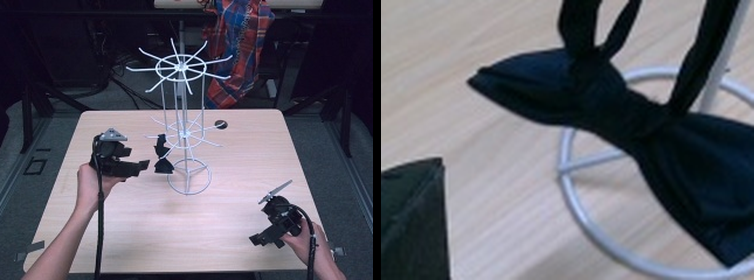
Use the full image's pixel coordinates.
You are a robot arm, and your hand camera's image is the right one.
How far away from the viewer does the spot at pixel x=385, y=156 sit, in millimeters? Looks like 317 mm.
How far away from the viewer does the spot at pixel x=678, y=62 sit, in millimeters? 363 mm, roughly.
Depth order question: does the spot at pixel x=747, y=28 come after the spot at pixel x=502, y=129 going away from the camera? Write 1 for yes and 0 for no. 1
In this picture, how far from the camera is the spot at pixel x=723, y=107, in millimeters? I'd say 343 mm.
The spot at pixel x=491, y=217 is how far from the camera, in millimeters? It's about 298 mm away.
